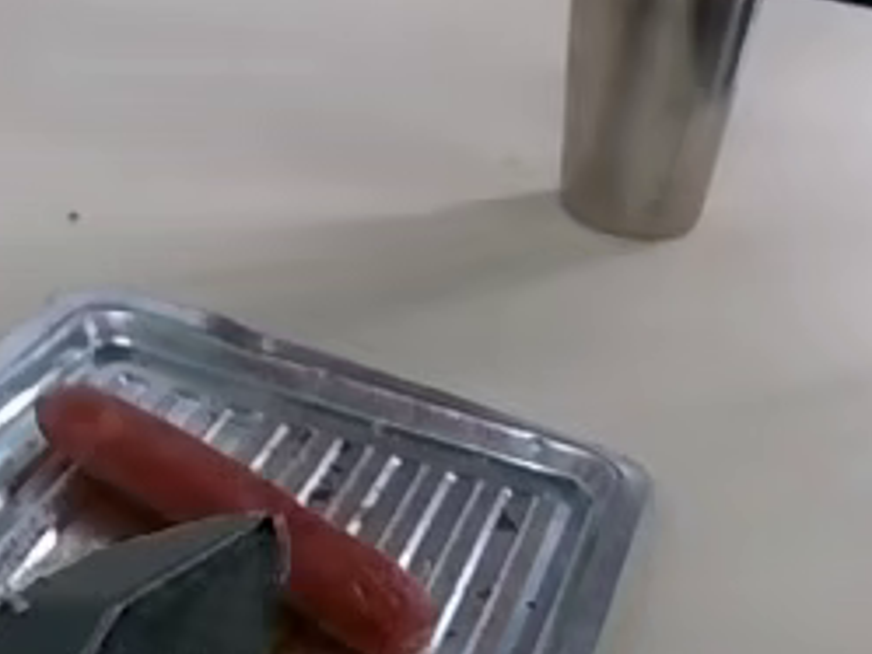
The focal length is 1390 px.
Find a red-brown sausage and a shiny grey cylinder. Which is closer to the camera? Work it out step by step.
Red-brown sausage: at (348, 585), depth: about 24.9 cm
Shiny grey cylinder: at (660, 26), depth: about 41.0 cm
Depths: 24.9 < 41.0
Answer: red-brown sausage
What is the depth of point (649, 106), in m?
0.42
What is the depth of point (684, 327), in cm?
38.8
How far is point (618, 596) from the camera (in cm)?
27.2
